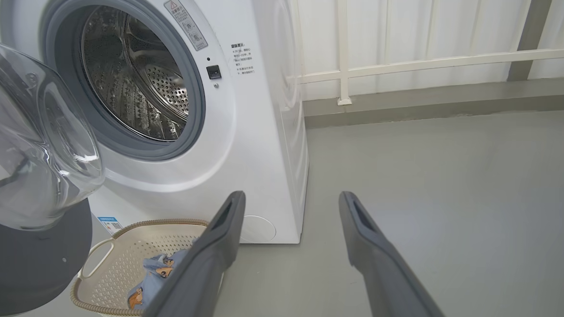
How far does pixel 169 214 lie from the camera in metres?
0.602

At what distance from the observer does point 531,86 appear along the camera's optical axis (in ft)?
3.347

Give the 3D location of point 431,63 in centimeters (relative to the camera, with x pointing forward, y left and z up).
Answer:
(103.6, -66.4, 42.0)

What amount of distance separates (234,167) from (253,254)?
10.39 inches

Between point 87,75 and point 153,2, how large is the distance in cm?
25.3

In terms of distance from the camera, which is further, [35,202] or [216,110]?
[216,110]

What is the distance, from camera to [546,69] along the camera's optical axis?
1.037 m

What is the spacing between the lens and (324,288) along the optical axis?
0.508 metres

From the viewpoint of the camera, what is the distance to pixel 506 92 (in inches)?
40.45

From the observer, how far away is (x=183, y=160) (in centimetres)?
52.3

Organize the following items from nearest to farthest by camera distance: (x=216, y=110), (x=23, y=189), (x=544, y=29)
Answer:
(x=23, y=189) → (x=216, y=110) → (x=544, y=29)

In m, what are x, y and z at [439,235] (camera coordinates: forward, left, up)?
(0.570, -0.383, -0.188)

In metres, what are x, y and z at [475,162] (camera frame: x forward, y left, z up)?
(0.775, -0.645, -0.013)

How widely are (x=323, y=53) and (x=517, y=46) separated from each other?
32.00 inches

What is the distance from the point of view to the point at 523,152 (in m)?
0.772

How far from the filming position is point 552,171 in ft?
2.213

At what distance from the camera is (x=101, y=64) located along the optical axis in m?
0.517

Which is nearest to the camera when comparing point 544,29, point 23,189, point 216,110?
point 23,189

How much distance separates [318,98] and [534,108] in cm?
94.1

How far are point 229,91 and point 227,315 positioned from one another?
45.3 centimetres

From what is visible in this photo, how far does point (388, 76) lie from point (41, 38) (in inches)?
48.75

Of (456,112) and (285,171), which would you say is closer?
(285,171)

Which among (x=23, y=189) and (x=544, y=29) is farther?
(x=544, y=29)
